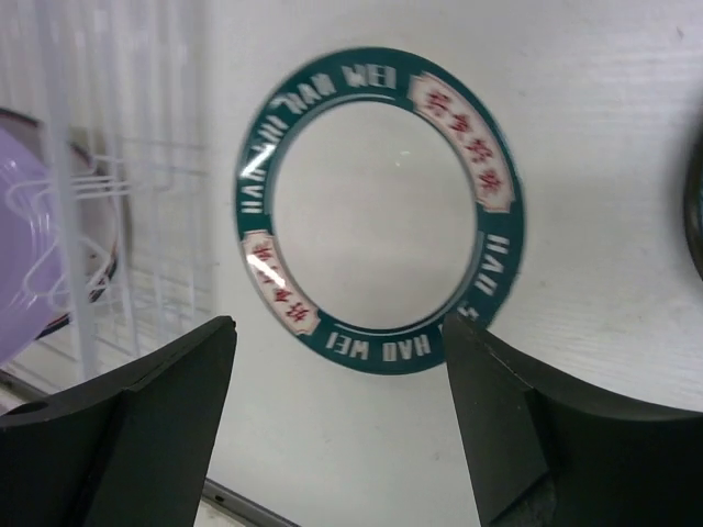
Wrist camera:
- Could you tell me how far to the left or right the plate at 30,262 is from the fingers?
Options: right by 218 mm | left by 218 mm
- left by 218 mm
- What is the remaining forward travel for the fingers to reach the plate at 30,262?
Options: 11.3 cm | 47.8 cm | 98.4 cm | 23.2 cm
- 11.3 cm
